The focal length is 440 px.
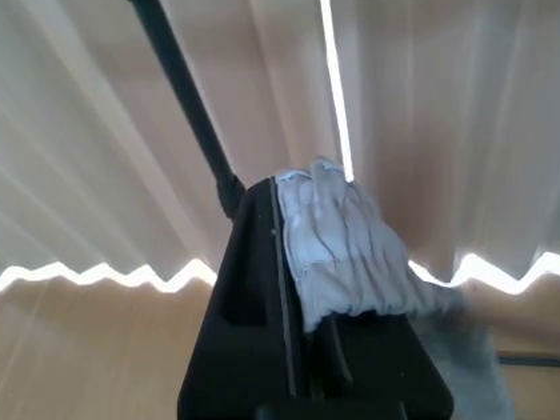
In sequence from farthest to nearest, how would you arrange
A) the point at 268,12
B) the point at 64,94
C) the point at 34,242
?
the point at 34,242 → the point at 64,94 → the point at 268,12

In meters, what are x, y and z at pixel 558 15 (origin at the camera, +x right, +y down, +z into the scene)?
(0.337, -0.236, 0.545)

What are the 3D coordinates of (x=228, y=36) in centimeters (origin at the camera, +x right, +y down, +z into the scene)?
(-7.8, -26.0, 64.8)

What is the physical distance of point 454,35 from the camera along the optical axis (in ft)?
1.903

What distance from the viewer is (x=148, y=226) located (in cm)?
113.3

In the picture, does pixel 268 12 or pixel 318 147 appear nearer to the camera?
pixel 268 12

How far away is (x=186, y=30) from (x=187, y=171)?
1.155 ft

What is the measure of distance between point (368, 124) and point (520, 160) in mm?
269

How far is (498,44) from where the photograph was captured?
584 millimetres

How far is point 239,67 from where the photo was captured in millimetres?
693

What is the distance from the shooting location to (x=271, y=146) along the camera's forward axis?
85.1 cm

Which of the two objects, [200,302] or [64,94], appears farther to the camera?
[200,302]

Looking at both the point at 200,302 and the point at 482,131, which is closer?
the point at 482,131

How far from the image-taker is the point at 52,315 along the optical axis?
1440 mm

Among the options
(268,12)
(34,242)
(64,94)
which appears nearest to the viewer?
(268,12)

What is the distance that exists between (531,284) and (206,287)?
0.884m

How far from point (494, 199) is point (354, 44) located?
446 millimetres

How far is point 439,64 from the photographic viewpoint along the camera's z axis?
0.619 metres

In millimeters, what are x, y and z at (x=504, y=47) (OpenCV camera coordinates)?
(294, -214, 586)

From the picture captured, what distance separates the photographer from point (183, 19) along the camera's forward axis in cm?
60.6

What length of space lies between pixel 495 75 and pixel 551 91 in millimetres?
86

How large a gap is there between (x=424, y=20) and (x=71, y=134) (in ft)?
2.231

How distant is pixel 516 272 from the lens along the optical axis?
104.9 centimetres
